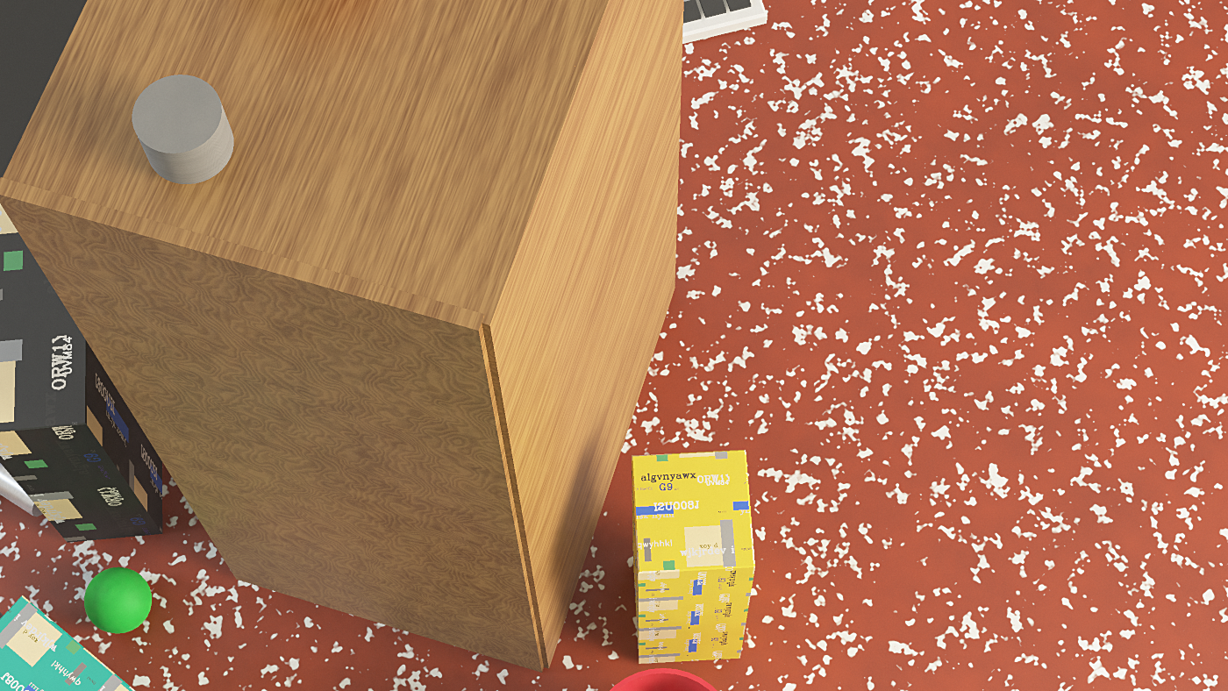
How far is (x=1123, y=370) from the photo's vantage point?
1.430 metres

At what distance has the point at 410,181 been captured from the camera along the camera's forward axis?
2.842 ft

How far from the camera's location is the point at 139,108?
85.0 centimetres

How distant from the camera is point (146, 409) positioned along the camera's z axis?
1.086 m

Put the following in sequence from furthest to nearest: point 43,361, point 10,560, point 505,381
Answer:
point 10,560 > point 43,361 > point 505,381

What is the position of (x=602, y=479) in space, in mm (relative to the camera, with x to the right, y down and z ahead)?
(-8, 87, 1352)

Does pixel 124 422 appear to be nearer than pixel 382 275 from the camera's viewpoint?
No

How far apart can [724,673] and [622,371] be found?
213 millimetres

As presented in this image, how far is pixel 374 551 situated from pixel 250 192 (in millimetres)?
385

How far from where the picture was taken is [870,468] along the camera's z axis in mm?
1405

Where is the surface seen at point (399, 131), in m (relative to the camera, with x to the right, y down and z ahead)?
(-0.090, -0.090, 0.875)

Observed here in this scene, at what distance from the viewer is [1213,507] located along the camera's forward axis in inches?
54.76

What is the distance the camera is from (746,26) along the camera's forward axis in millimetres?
1536

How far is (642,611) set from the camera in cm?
124.1

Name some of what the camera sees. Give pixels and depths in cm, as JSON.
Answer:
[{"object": "cylinder", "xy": [183, 129], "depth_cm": 84.6}]

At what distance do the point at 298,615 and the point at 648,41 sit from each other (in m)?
0.518

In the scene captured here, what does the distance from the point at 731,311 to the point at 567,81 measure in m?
0.583

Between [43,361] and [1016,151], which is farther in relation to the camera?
[1016,151]
